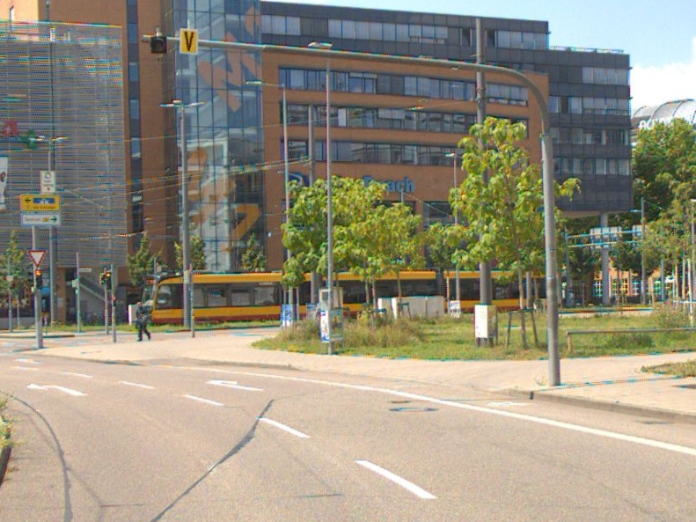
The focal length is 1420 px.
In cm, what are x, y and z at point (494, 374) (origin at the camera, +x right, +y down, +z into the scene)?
(310, 229, 2991)

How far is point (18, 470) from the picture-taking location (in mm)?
14076

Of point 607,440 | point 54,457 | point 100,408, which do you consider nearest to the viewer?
point 54,457

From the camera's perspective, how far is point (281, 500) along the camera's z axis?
11677 mm

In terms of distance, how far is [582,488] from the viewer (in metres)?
12.1

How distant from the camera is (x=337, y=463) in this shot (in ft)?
47.4

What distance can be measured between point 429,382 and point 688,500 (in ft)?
59.6

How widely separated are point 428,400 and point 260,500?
12895mm

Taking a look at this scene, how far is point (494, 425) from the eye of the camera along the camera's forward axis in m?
19.0

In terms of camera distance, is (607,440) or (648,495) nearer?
(648,495)

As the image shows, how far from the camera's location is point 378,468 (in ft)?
45.7

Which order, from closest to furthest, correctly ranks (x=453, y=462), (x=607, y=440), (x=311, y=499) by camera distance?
1. (x=311, y=499)
2. (x=453, y=462)
3. (x=607, y=440)

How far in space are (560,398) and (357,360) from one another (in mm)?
16961

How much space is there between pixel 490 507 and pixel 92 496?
136 inches

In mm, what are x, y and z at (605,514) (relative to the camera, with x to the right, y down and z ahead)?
(1935, 1812, 10572)

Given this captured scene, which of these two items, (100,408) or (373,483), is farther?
(100,408)

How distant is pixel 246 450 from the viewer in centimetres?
1604

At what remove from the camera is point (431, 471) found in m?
13.8

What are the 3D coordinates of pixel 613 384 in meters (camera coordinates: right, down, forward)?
(4.63, 2.05, 24.56)

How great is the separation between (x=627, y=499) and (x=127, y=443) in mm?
7441

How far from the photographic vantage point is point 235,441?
17.2 meters

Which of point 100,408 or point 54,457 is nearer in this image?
point 54,457

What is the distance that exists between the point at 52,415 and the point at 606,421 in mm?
8570
